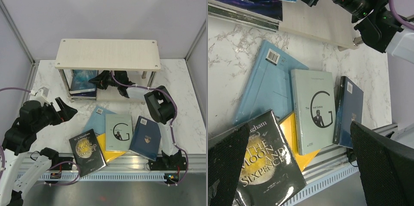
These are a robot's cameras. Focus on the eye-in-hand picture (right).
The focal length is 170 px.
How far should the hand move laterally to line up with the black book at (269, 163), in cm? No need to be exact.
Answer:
The side offset from the fingertips to the black book at (269, 163) works out to 7 centimeters left.
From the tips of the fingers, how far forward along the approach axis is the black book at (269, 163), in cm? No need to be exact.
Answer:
Along the tool axis, the black book at (269, 163) sits beyond the tool tip by 5 centimeters.
